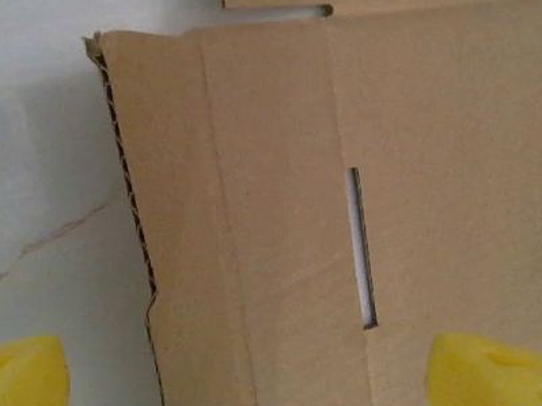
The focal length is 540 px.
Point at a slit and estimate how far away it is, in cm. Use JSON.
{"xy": [353, 182], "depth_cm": 18.6}
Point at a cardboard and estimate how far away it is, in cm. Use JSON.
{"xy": [486, 74], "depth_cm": 21.7}
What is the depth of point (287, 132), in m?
0.17
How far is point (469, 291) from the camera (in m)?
0.21
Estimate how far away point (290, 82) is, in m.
0.17
